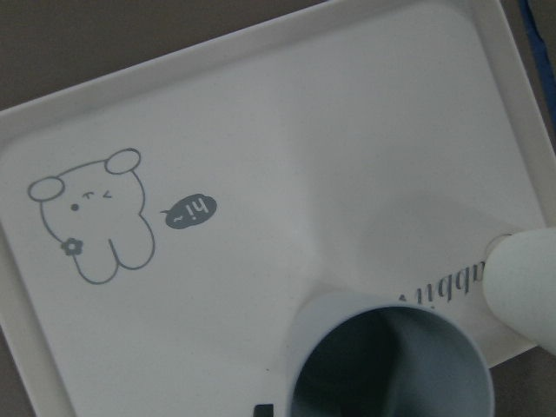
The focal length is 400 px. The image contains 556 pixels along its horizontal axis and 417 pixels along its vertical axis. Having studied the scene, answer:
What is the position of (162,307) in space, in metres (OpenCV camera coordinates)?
(-0.060, 0.050, 0.209)

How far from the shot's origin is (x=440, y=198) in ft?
0.754

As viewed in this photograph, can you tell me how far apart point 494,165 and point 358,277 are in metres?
0.103

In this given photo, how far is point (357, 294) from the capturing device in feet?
0.699

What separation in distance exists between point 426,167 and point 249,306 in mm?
125

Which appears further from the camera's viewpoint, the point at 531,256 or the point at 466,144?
the point at 466,144

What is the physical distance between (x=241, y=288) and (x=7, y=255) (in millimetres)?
117

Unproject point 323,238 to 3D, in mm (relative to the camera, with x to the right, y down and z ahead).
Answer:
(25, 15, 221)

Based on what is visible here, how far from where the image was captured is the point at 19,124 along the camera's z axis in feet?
0.659

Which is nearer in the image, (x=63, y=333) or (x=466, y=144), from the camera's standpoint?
(x=63, y=333)

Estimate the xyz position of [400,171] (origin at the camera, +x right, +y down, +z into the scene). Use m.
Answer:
(0.068, -0.022, 0.227)

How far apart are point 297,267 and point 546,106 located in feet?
0.586

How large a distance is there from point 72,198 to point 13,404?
10.7 cm

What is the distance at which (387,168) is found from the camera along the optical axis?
0.742 ft

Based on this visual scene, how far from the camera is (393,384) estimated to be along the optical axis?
21.2cm

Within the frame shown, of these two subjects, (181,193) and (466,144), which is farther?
(466,144)

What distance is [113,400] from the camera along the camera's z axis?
20.5 centimetres

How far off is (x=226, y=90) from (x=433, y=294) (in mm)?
161

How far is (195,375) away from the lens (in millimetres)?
211

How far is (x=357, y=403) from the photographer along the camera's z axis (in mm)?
215

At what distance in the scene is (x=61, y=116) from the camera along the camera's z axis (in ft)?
0.669
